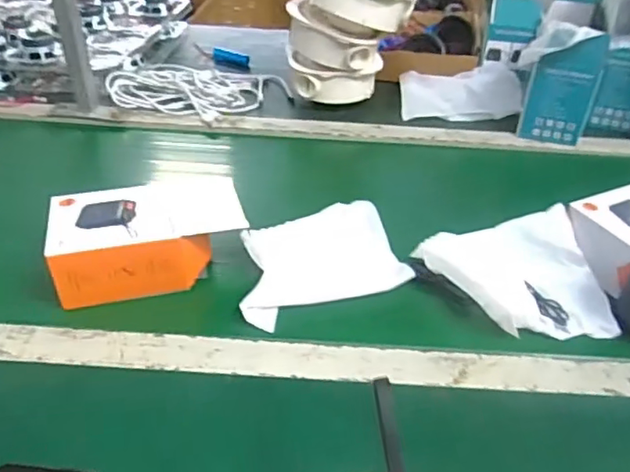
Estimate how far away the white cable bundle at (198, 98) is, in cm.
87.5
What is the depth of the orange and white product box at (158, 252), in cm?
55.8
